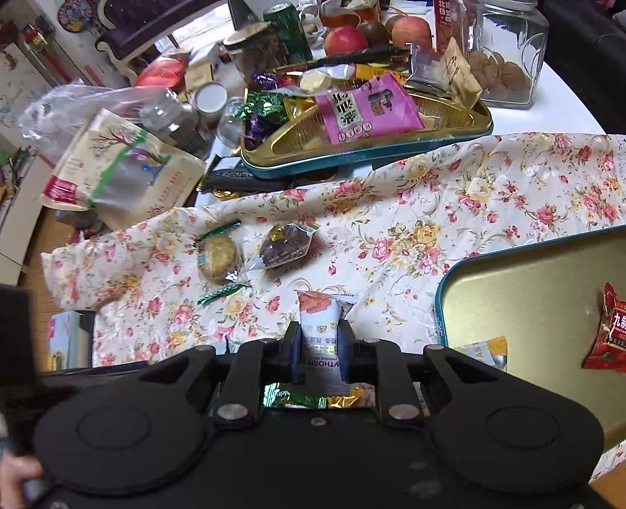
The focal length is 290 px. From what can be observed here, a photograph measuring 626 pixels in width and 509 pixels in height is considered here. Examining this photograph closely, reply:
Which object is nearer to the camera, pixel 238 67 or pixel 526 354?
pixel 526 354

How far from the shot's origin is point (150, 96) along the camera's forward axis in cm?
39.5

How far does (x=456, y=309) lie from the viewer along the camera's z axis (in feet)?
0.799

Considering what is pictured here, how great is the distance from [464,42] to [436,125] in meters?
0.148

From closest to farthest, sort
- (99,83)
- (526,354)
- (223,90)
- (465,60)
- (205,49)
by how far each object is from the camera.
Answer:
(526,354)
(465,60)
(223,90)
(205,49)
(99,83)

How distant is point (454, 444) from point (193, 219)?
337mm

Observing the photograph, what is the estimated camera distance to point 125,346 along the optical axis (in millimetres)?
324

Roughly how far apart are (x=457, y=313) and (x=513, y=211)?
13.3 centimetres

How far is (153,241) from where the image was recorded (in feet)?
1.063

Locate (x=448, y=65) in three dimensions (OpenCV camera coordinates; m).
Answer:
(0.176, -0.264, 0.312)

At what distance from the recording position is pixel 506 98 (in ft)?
1.028

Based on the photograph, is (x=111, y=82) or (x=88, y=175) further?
(x=111, y=82)

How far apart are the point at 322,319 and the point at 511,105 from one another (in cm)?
42.0

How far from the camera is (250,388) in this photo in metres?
0.066

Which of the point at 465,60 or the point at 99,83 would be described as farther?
the point at 99,83

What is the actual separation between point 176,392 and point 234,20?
0.587 metres

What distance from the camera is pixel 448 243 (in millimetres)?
272

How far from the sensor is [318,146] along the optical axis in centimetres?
31.4

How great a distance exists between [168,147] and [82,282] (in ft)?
0.787

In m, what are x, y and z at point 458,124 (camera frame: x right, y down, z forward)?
(0.159, -0.153, 0.286)

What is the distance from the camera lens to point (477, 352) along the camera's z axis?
217mm

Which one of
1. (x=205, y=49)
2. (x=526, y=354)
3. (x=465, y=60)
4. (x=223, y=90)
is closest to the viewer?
(x=526, y=354)

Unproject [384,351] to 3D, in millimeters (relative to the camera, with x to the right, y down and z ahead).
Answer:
(21, 30, 90)
